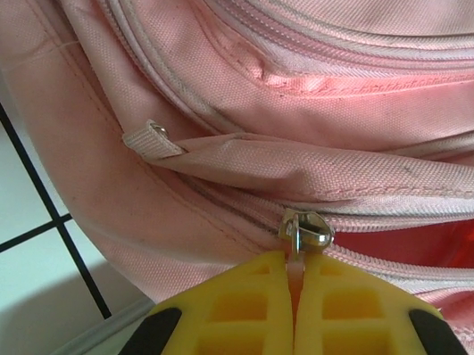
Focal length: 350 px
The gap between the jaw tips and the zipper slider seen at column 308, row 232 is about 13 millimeters.
